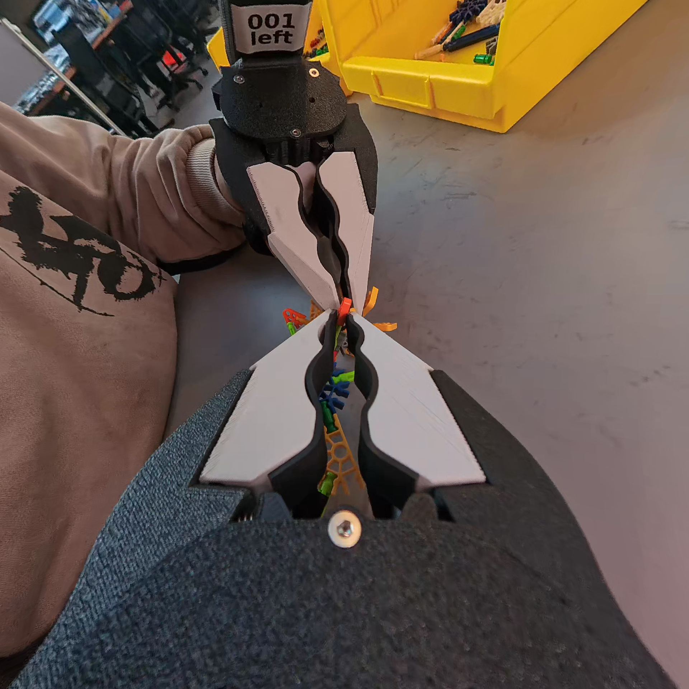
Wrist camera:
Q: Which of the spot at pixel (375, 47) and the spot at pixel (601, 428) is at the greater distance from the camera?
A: The spot at pixel (375, 47).
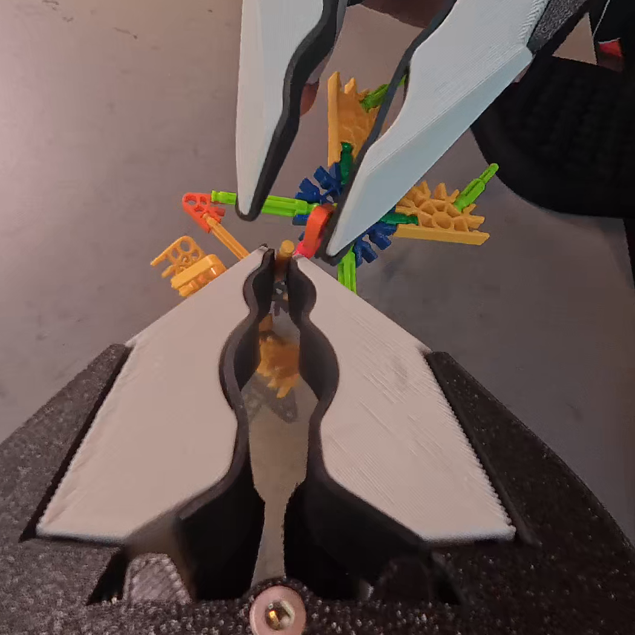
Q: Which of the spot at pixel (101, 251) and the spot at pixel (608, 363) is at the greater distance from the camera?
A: The spot at pixel (608, 363).
